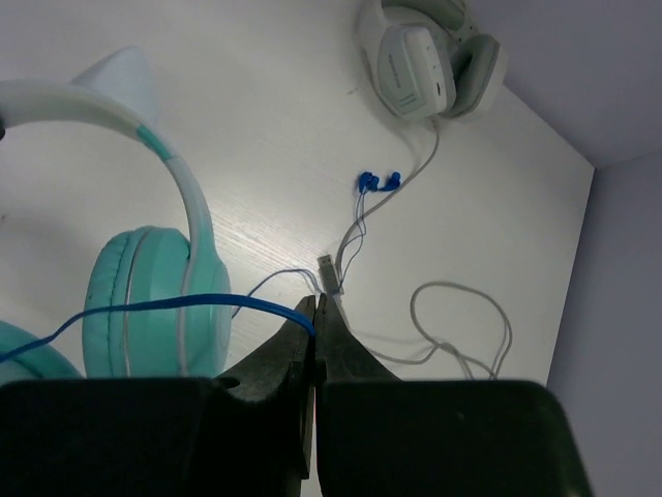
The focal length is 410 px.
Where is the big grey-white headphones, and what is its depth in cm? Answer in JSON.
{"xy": [432, 64], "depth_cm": 45.2}
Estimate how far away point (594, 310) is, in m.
0.607
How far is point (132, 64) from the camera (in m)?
0.220
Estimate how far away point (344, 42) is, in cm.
51.1
